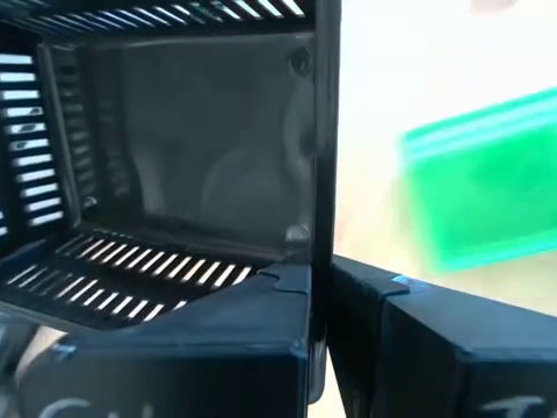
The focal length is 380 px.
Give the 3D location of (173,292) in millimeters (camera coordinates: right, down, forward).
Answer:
(-47, 37, 166)

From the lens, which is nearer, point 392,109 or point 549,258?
point 549,258

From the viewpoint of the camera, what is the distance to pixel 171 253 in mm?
188

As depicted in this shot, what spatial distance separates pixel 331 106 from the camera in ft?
0.277

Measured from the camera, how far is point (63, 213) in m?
0.207

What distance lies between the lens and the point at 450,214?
0.332 m

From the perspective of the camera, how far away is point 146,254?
0.618 feet

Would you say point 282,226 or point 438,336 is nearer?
point 438,336

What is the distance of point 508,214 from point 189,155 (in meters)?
0.279

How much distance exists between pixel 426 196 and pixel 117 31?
0.906 ft

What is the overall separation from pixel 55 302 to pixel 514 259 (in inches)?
13.08

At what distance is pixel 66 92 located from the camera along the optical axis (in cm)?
19.7

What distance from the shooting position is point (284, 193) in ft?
0.559

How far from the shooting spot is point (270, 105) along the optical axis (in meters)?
0.165

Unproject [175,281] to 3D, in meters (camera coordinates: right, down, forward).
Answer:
(-0.047, 0.033, 0.172)

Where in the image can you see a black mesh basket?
[138, 174]

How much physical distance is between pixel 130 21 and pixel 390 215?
0.262 meters

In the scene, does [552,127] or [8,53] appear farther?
[552,127]
